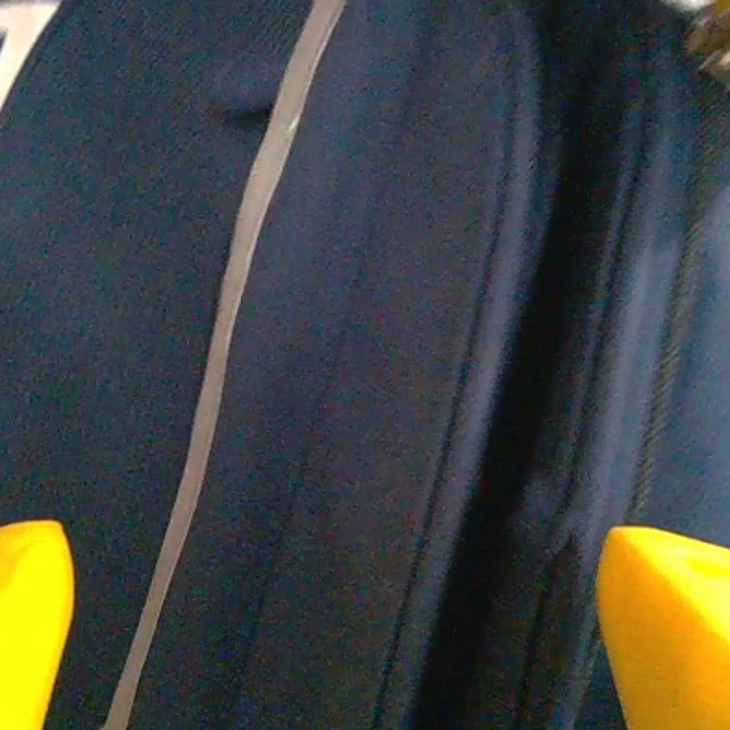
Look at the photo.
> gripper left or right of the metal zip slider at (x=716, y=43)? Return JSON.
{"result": "left"}
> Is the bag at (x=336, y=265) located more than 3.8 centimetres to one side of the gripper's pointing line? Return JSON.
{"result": false}
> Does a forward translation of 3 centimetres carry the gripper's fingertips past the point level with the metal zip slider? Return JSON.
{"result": false}
